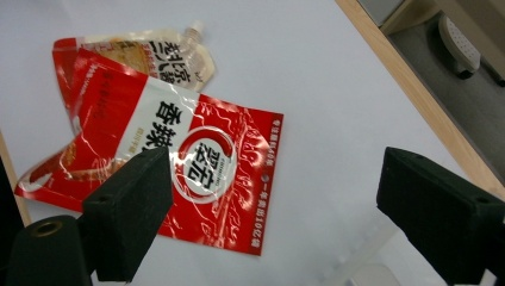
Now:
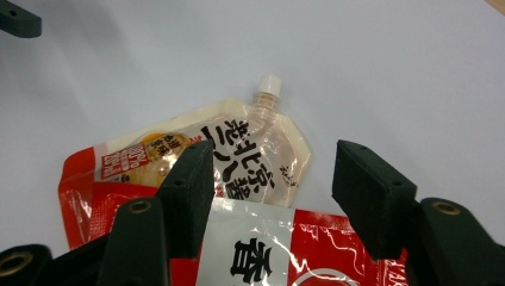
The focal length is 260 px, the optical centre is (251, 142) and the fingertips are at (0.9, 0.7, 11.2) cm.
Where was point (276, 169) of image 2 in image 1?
[193, 73]
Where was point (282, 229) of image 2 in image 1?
[191, 102]
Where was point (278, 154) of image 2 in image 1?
[195, 65]
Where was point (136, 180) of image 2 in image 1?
[104, 56]
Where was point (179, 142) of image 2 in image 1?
[134, 44]
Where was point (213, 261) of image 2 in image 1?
[146, 106]
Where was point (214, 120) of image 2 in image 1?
[158, 40]
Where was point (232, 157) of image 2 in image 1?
[166, 61]
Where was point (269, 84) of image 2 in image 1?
[196, 24]
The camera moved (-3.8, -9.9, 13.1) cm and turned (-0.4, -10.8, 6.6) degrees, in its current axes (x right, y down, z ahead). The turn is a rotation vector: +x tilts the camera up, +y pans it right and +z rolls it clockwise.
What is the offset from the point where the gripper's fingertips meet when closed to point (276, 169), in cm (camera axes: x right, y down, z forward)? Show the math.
Match in image 1: (193, 73)
Lens distortion: small
Without the rotation = (193, 73) rotated by (0.4, 10.8, -6.6) degrees = (235, 77)
Disparity in y = 77 - 169 = -92 px
Pixels from centre = 77 - 142 = -65 px
Depth = (focal length · move down - pixels from centre · move ahead) / disparity = (260 · (-9.9) - (-65) · 13.1) / (-92) = (-2574 - (-851.5)) / (-92) = -1722.5 / (-92) = 18.7 cm
Right of the camera = (x - centre x) · depth / focal length = (276 - 251) · 18.7 / 260 = 1.8 cm
Down from the camera = (y - centre y) · depth / focal length = (169 - 142) · 18.7 / 260 = 1.9 cm
Offset = (right, down, depth) - fingertips = (1.8, 1.9, 18.7) - (0.9, 0.7, 11.2) = (0.9, 1.2, 7.5) cm
Is that point where the fingertips would close? no
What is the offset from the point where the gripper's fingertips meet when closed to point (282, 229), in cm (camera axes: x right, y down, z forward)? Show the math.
Match in image 1: (191, 102)
Lens distortion: small
Without the rotation = (191, 102) rotated by (0.4, 10.8, -6.6) degrees = (237, 105)
Disparity in y = 105 - 229 = -124 px
Pixels from centre = 105 - 142 = -37 px
Depth = (focal length · move down - pixels from centre · move ahead) / disparity = (260 · (-9.9) - (-37) · 13.1) / (-124) = (-2574 - (-484.7)) / (-124) = -2089.3 / (-124) = 16.8 cm
Right of the camera = (x - centre x) · depth / focal length = (282 - 251) · 16.8 / 260 = 2.0 cm
Down from the camera = (y - centre y) · depth / focal length = (229 - 142) · 16.8 / 260 = 5.6 cm
Offset = (right, down, depth) - fingertips = (2.0, 5.6, 16.8) - (0.9, 0.7, 11.2) = (1.1, 4.9, 5.6) cm
Is that point where the fingertips would close? no
